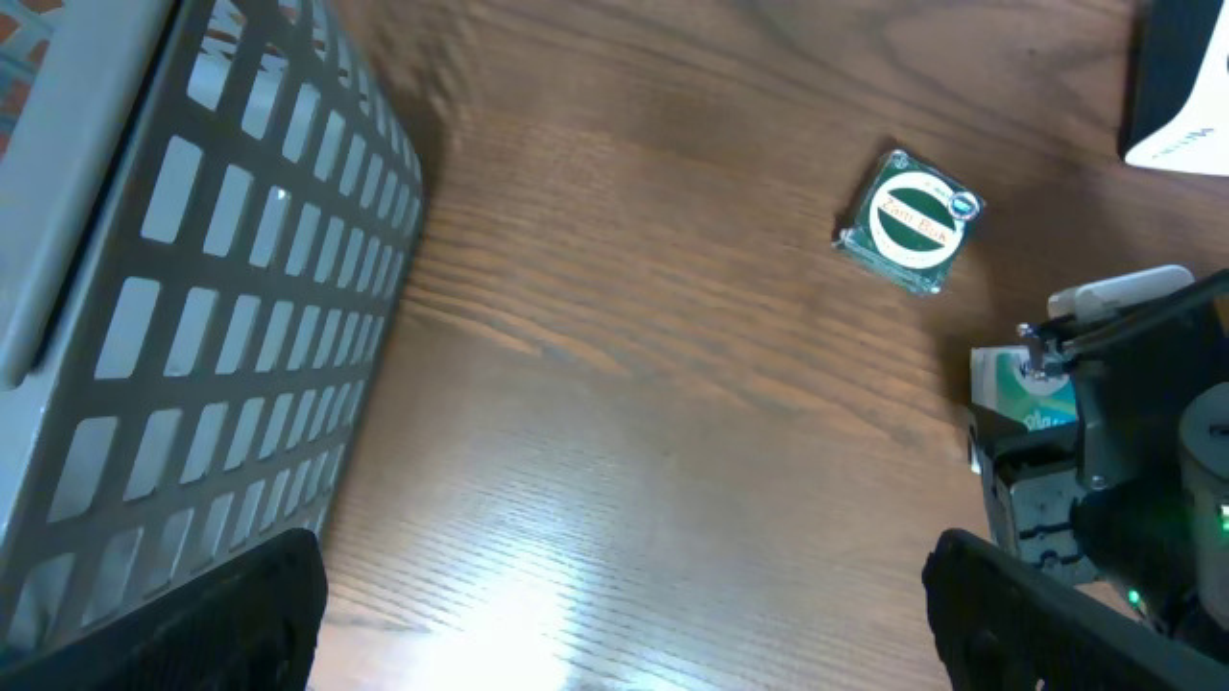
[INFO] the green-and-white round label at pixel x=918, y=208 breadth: 6 centimetres.
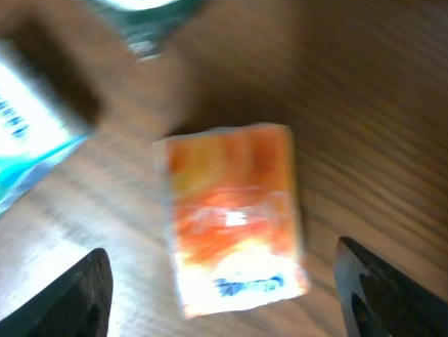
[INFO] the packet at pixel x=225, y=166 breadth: 5 centimetres.
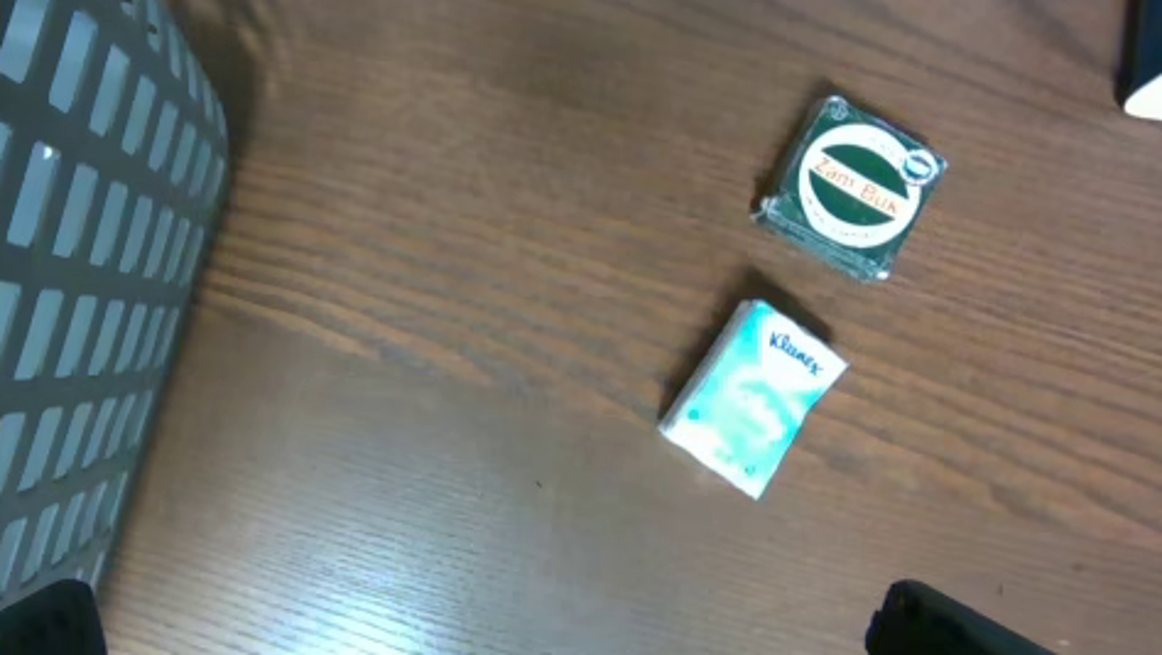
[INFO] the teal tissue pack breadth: 5 centimetres.
